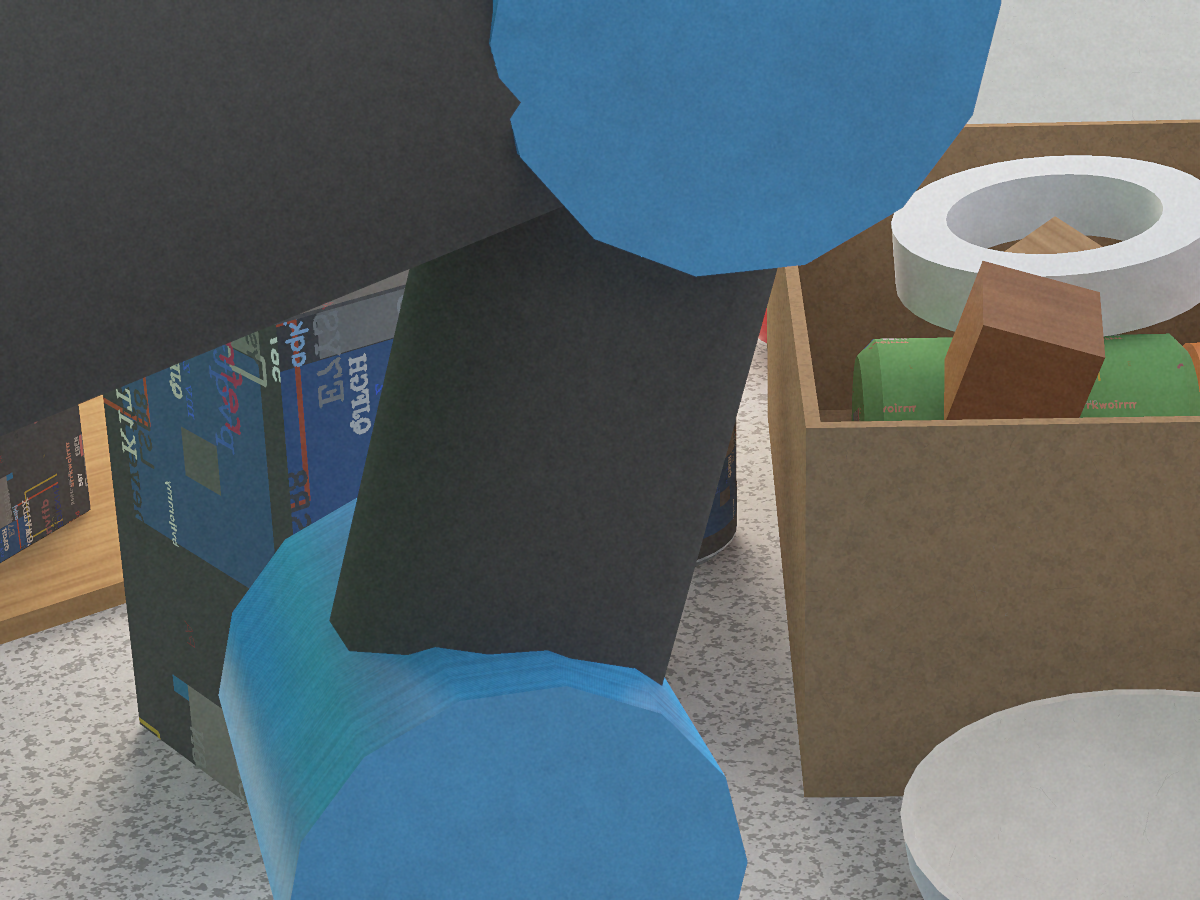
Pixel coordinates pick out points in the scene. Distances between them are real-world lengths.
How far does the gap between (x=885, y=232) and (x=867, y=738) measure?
303mm

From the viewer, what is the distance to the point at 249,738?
23.37 inches

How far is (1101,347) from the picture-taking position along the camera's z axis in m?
0.81

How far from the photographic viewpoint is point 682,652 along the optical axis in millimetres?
858

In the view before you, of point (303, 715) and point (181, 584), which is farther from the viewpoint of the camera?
point (181, 584)

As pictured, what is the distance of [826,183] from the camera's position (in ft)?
1.66

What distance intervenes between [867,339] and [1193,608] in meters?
0.31

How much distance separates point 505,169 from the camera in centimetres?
49.0

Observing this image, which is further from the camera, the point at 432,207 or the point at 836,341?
the point at 836,341

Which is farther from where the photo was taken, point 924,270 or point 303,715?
point 924,270

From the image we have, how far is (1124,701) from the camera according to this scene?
2.391 feet

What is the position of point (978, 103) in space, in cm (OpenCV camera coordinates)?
(57.9, -53.0, 393.9)

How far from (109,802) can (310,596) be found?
0.700 feet

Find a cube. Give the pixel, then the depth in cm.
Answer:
(1023, 348), 80.2 cm

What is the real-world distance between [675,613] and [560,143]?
0.13 m

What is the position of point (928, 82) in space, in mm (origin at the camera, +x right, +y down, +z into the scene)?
(64, -72, 503)

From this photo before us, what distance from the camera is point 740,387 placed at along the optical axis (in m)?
0.55

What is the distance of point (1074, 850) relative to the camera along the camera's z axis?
0.72 m
